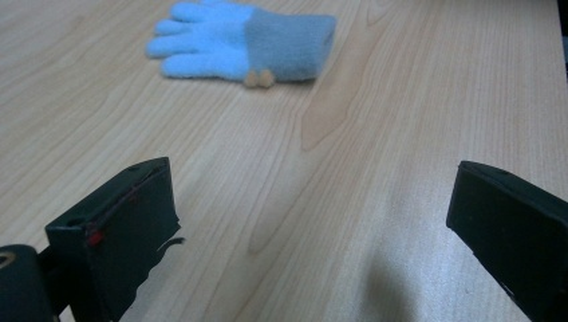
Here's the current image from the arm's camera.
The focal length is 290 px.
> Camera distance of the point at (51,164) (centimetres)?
I'd say 15.3 centimetres.
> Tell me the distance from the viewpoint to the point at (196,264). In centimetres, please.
12.0 centimetres.
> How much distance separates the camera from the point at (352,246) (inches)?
About 4.8 inches.
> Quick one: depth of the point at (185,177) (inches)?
Around 5.7 inches.
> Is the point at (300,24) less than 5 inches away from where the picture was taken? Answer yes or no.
No
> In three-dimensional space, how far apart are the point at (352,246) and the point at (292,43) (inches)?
Close to 4.8 inches.
